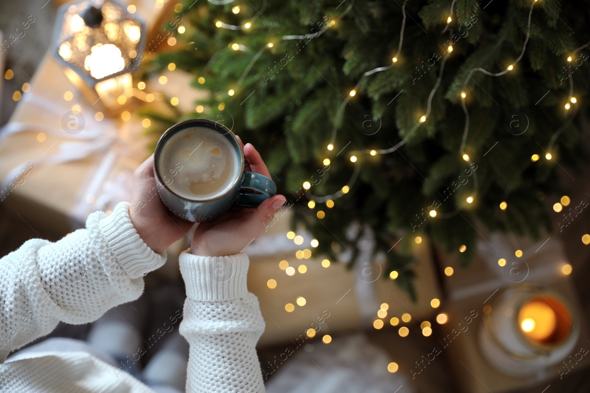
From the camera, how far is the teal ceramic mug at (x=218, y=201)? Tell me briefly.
Around 0.442 meters.

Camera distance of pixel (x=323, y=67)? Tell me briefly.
That's 0.595 meters.

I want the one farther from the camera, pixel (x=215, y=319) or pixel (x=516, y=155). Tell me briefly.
It's pixel (x=516, y=155).

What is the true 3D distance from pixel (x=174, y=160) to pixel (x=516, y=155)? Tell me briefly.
Approximately 0.480 meters.

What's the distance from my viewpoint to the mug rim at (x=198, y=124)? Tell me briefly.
Close to 0.456 meters.

